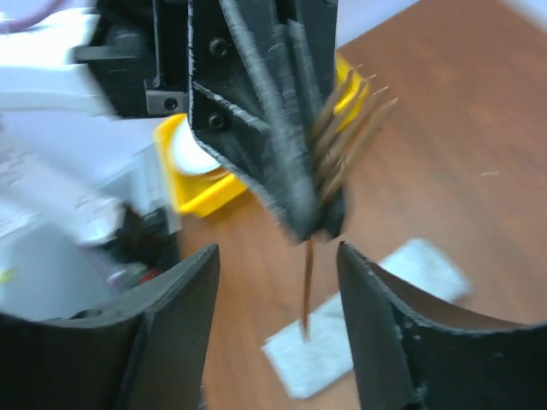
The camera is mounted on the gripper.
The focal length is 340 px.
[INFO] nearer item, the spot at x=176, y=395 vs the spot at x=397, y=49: spot at x=176, y=395
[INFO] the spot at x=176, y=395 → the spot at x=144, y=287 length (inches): 1.2
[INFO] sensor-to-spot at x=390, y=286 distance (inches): 3.7
